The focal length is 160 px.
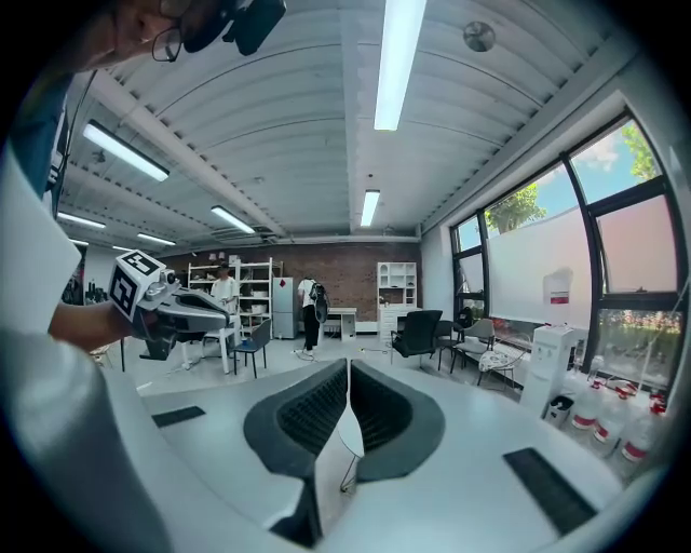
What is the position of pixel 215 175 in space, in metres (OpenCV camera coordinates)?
(-2.105, -1.630, 1.893)

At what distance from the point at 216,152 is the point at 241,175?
23.70 inches

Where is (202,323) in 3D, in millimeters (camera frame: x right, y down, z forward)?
(-206, 64, 180)

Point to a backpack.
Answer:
(319, 292)

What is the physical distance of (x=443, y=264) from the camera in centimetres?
360.0

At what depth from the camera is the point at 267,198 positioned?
2934 mm

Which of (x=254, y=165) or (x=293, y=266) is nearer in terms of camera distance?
(x=254, y=165)

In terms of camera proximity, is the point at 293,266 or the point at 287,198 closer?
the point at 287,198

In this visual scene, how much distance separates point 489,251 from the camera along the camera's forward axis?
8.015ft

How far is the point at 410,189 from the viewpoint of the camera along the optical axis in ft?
9.065

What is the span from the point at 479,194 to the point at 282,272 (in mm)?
5195

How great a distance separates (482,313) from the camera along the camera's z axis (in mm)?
2632

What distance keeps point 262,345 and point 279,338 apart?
1957 mm

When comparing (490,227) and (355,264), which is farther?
(355,264)

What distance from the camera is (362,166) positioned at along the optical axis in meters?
2.208

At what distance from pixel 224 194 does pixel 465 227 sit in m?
4.977

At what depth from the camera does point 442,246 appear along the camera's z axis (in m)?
3.606

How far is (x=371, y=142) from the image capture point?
5.593 feet
